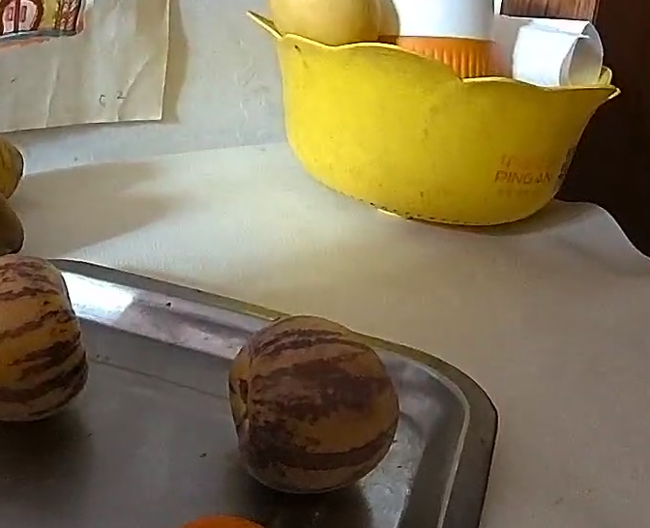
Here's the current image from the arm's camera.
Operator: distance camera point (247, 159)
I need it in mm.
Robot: 473 mm
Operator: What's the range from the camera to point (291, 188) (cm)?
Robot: 43.4 cm
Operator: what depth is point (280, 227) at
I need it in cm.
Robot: 37.5 cm
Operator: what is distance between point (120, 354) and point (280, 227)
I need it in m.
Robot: 0.143 m
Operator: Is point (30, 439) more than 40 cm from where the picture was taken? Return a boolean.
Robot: false
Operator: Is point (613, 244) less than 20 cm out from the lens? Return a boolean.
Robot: false
